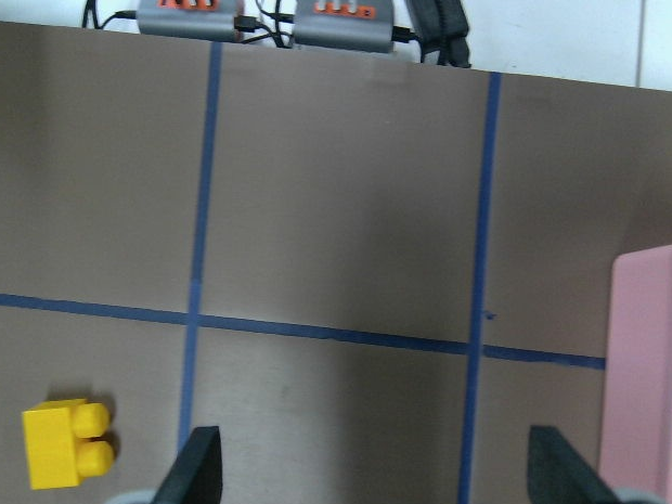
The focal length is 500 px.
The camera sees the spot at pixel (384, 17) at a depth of 47.7 centimetres.
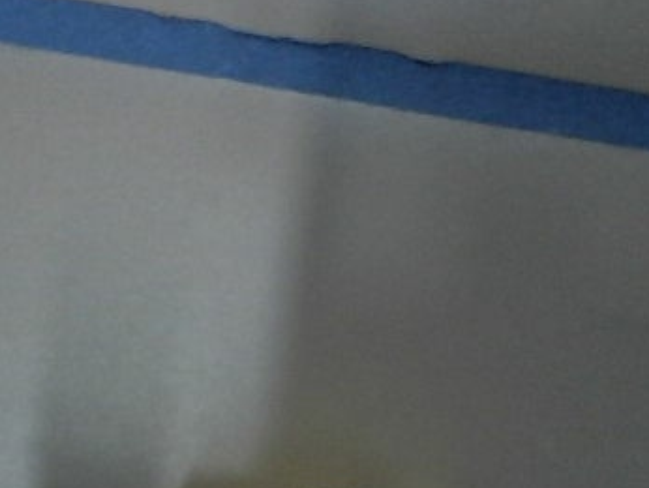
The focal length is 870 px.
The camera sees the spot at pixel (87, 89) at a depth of 15.8 centimetres.
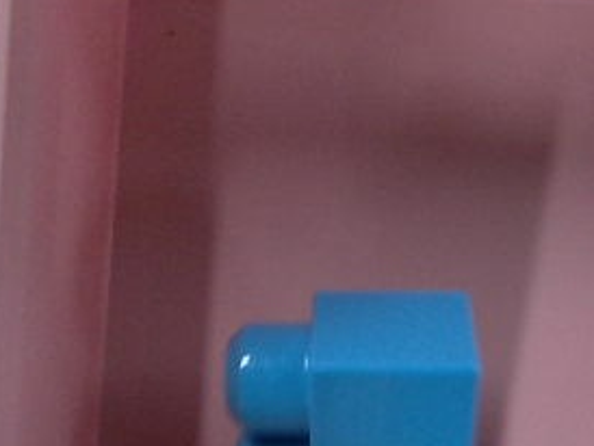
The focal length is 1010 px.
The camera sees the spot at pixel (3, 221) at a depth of 20.6 centimetres.
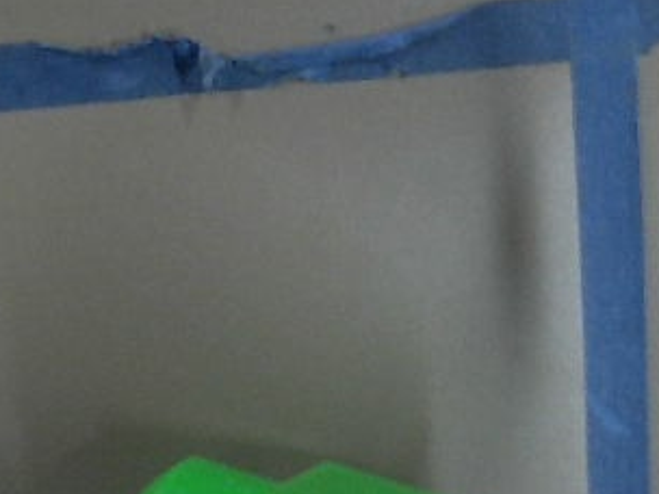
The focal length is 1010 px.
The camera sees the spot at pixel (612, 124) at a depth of 16.2 centimetres.
